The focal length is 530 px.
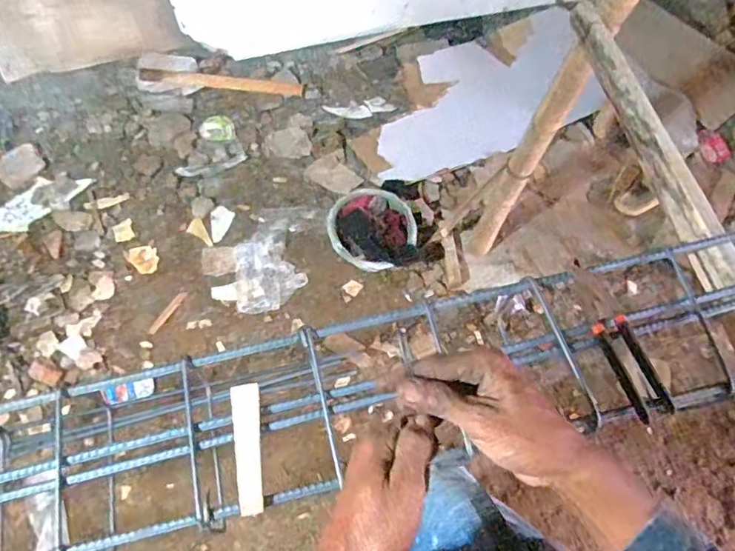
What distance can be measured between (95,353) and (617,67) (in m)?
1.408

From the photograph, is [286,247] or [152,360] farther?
[286,247]

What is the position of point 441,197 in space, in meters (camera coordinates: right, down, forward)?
(0.239, -0.251, 1.695)

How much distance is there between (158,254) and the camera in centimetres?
160.9

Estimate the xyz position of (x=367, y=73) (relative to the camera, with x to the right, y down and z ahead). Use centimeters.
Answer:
(-0.1, -75.8, 198.1)

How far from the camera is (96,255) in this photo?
5.228 feet

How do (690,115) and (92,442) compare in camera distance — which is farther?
(690,115)

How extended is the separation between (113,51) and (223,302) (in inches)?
39.63

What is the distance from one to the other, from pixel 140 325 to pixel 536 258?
1177 mm

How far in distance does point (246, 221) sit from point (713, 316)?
1312 millimetres

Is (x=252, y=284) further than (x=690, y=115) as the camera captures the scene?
No

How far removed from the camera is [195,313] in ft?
4.998

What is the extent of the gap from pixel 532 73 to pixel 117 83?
4.941 feet

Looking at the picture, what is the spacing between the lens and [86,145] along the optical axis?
178.4cm

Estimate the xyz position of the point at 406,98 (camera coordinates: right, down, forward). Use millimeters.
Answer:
(144, -658, 1955)

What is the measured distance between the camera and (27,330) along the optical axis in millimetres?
1482

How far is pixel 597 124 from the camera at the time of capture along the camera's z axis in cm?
175.0

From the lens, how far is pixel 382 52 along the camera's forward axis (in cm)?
203.1

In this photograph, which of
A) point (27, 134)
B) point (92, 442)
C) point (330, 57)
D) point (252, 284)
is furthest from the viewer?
point (330, 57)

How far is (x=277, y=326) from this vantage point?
150.7cm

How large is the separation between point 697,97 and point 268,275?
5.279 feet

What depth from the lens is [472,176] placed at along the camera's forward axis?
1.705 meters

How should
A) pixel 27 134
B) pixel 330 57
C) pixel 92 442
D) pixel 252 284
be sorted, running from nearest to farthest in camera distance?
pixel 92 442
pixel 252 284
pixel 27 134
pixel 330 57
